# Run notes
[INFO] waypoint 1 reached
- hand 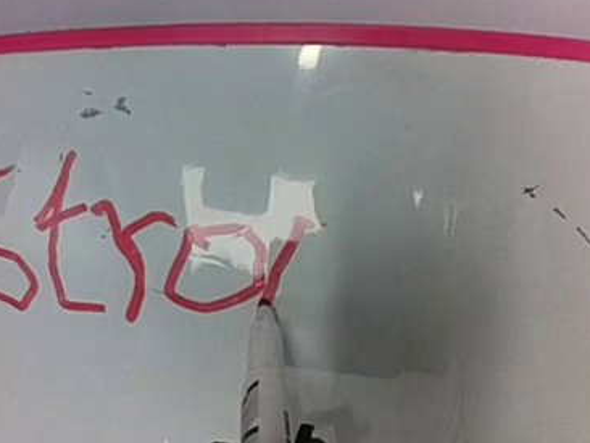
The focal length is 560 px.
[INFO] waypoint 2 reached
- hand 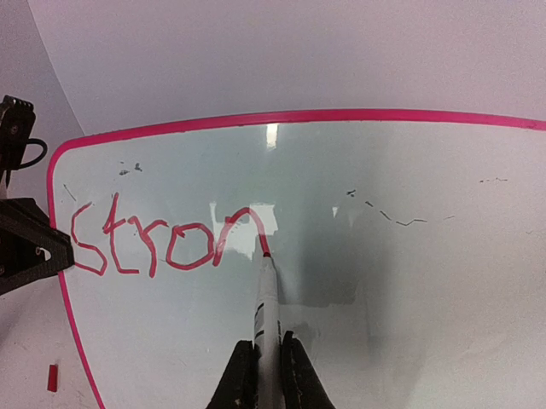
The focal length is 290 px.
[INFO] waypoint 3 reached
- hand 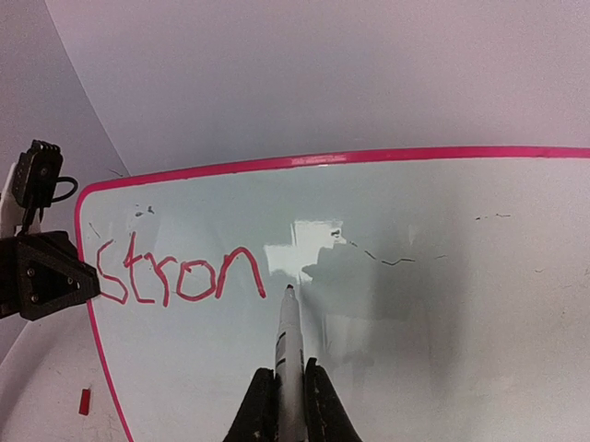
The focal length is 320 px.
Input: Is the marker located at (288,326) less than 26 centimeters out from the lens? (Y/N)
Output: Y
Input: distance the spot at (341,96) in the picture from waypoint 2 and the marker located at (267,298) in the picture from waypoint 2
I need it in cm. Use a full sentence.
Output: Measured in 3D, the distance from the spot at (341,96) in the picture from waypoint 2 to the marker located at (267,298) in the picture from waypoint 2 is 43.3 centimeters.
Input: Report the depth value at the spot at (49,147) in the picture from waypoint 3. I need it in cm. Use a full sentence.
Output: The camera sees the spot at (49,147) in the picture from waypoint 3 at a depth of 20.5 centimeters.
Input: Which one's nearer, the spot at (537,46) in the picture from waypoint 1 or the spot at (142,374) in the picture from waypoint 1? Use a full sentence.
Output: In the depth comparison of the spot at (537,46) in the picture from waypoint 1 and the spot at (142,374) in the picture from waypoint 1, the closer one is the spot at (537,46) in the picture from waypoint 1.
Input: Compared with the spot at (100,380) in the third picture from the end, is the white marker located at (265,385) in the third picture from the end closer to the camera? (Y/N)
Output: Y
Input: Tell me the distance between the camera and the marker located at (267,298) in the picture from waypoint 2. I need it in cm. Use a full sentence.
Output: The marker located at (267,298) in the picture from waypoint 2 appears at a camera distance of 11.6 centimeters.
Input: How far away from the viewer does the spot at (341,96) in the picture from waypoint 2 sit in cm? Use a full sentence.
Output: Looking through the camera, the spot at (341,96) in the picture from waypoint 2 is about 46.5 centimeters away.
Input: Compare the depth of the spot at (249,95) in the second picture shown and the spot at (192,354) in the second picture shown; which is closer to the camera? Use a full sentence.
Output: Between the spot at (249,95) in the second picture shown and the spot at (192,354) in the second picture shown, the one more in the foreground is the spot at (192,354) in the second picture shown.
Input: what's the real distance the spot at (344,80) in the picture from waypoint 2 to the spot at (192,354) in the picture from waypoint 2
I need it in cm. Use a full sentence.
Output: A straight line from the spot at (344,80) in the picture from waypoint 2 to the spot at (192,354) in the picture from waypoint 2 would be 44.6 centimeters long.
